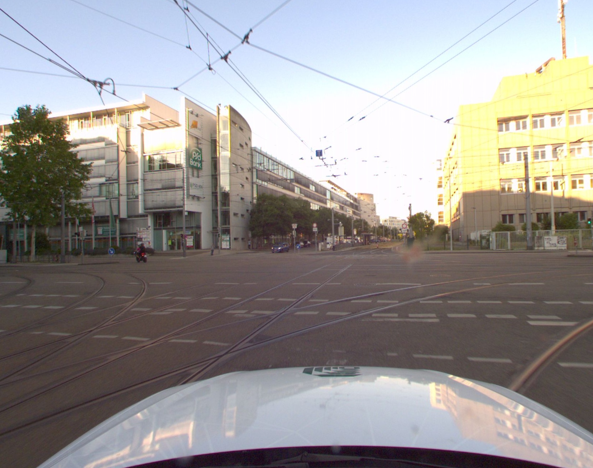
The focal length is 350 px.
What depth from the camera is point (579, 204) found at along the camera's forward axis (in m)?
45.9

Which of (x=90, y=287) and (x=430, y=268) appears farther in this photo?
(x=430, y=268)

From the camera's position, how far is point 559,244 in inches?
1277

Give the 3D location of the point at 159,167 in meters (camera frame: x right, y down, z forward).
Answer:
(-22.80, -10.95, 60.81)

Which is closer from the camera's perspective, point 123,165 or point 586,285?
point 586,285

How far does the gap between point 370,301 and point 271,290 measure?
12.6 ft

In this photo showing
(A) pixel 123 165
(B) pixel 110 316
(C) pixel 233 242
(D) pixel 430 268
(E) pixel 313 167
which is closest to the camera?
(B) pixel 110 316

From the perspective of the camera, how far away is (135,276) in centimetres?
1912

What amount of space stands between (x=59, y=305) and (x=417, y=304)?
940 centimetres

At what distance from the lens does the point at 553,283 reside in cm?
1074

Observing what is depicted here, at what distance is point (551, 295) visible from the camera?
8.44 metres

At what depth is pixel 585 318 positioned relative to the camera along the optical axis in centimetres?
595

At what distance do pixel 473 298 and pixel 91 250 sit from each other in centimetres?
5822

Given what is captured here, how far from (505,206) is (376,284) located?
47.3m

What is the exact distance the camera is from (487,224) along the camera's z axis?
50143 mm

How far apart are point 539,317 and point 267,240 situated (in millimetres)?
62996

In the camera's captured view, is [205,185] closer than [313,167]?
No

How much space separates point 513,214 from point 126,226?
64.4m

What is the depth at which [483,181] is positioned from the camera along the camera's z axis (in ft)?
165

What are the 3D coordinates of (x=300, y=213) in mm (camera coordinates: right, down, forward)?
(1222, -4292, 75342)

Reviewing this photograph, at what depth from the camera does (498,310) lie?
271 inches

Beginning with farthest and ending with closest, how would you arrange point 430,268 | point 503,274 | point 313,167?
point 313,167, point 430,268, point 503,274

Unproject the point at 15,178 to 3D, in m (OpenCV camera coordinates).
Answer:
(-27.45, -5.43, 36.89)
